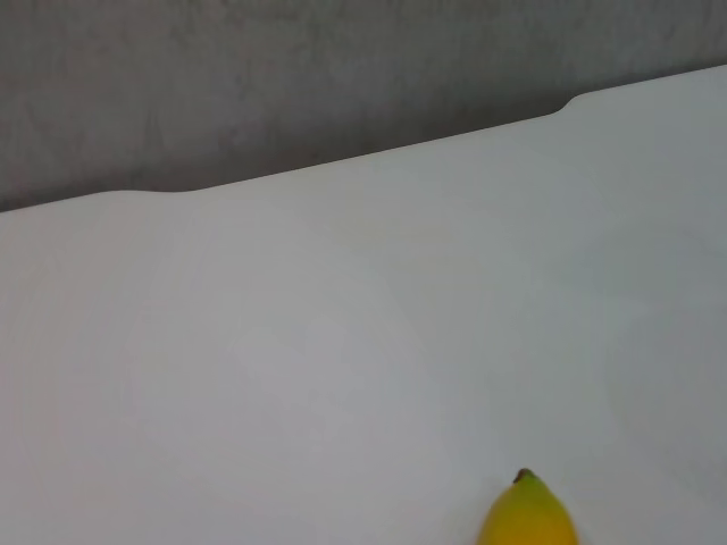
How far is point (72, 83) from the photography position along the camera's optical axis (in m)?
0.423

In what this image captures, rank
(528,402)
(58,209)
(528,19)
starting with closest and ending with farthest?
(528,402), (58,209), (528,19)

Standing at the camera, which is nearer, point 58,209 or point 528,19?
point 58,209

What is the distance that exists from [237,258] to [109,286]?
0.072 m

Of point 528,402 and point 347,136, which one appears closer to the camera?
point 528,402

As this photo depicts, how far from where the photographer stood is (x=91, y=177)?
464mm

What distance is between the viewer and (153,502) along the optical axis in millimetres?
318

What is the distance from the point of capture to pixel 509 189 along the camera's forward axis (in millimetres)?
448

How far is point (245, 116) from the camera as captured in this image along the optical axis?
0.470 m

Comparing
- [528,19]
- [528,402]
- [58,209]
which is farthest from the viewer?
[528,19]

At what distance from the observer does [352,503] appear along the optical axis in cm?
31.9

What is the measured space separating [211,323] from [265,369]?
41 millimetres

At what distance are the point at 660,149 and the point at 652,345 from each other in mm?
169

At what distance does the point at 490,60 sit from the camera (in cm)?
50.4

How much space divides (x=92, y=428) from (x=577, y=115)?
0.384 metres

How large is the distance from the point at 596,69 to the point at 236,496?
1.374 ft

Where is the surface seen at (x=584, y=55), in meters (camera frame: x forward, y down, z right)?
(0.528, -0.167, 0.173)

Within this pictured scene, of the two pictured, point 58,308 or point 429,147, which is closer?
point 58,308

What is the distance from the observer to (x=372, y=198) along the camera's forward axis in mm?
439

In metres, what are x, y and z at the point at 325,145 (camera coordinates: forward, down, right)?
(0.503, -0.094, -0.022)

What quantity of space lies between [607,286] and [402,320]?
4.79 inches

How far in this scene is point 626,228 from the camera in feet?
1.404

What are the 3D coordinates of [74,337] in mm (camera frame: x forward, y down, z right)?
(366, 33, -148)
